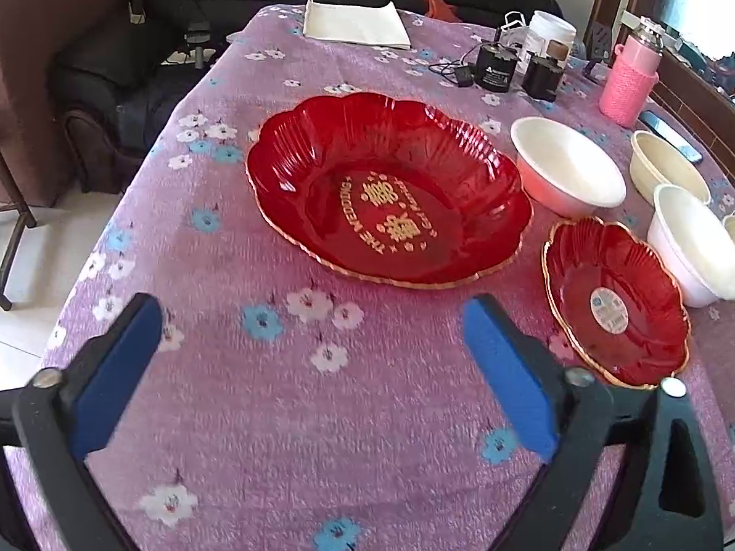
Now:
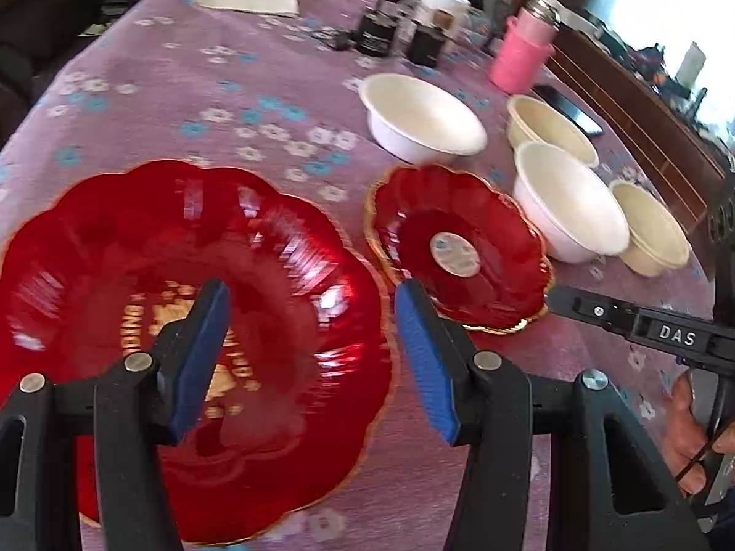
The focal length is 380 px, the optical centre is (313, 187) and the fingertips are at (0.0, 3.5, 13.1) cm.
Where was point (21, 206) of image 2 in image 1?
[155, 282]
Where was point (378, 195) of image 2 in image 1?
[548, 256]
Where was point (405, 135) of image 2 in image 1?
[560, 188]
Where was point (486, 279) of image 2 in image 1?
[635, 334]
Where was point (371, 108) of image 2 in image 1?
[525, 158]
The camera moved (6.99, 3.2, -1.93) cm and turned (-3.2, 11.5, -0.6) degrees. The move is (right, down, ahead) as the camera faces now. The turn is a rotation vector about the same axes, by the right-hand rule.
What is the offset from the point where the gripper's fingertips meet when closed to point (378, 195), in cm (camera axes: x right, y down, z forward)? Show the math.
In image 1: (548, 256)
Lens distortion: too large to triangulate
Depth ~ 28.1 cm
Right of the camera = (x - centre x) * depth / focal length = (378 - 313) * 28.1 / 380 = 4.8 cm
Down from the camera = (y - centre y) * depth / focal length = (195 - 187) * 28.1 / 380 = 0.6 cm
Offset = (right, down, depth) - fingertips = (4.8, 0.6, 28.1) - (0.0, 3.5, 13.1) = (4.8, -2.9, 15.0) cm
Between the fingers? no
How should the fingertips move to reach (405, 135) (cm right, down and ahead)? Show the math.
In image 1: (560, 188)
Lens distortion: too large to triangulate
Depth ~ 31.3 cm
Right of the camera ~ 7.8 cm
Down from the camera ~ -4.4 cm
Offset = (right, down, depth) - fingertips = (7.8, -4.4, 31.3) - (0.0, 3.5, 13.1) = (7.8, -7.9, 18.2) cm
Between the fingers? no
